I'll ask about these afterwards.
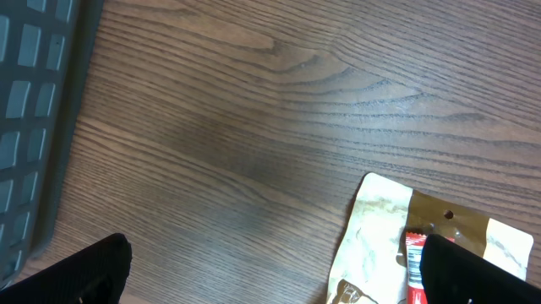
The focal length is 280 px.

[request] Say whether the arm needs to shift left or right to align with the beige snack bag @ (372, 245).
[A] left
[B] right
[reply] B
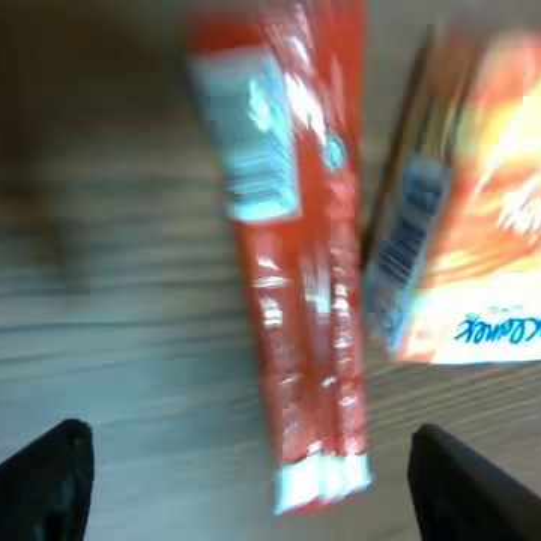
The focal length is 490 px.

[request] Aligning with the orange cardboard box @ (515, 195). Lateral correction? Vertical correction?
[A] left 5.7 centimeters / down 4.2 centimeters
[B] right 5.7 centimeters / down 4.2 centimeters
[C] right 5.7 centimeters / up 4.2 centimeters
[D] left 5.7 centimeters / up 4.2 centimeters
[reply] C
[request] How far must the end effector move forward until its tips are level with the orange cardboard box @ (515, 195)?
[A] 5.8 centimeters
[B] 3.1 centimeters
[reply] B
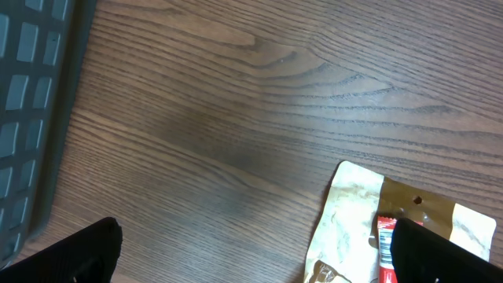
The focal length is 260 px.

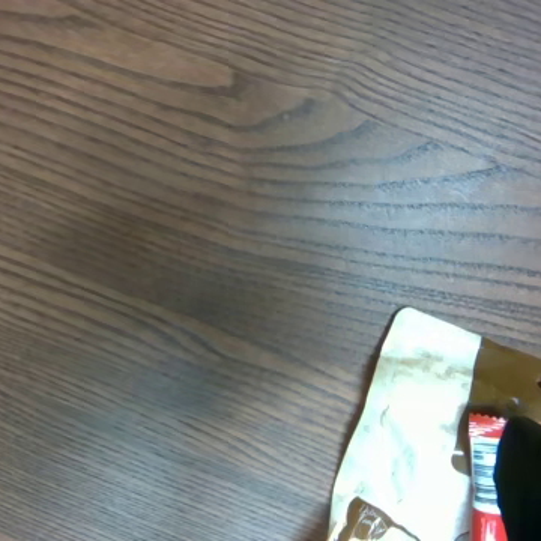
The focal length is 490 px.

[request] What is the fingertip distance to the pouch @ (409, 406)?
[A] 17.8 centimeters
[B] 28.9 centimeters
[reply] A
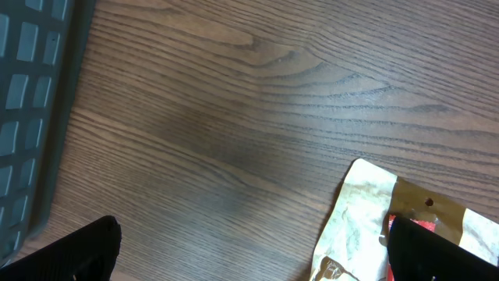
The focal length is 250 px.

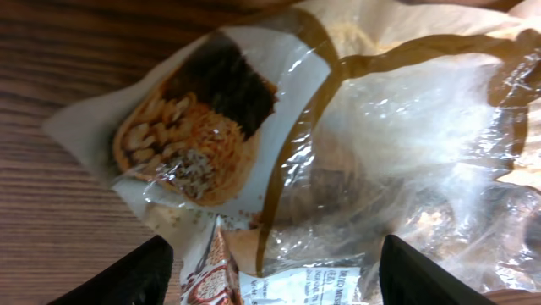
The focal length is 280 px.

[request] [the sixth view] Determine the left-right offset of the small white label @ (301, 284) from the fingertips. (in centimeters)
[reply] Right 1.0 centimeters.
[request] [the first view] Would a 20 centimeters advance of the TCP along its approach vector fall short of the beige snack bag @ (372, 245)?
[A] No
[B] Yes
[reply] A
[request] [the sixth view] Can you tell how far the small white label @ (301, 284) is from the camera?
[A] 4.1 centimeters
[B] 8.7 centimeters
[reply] B
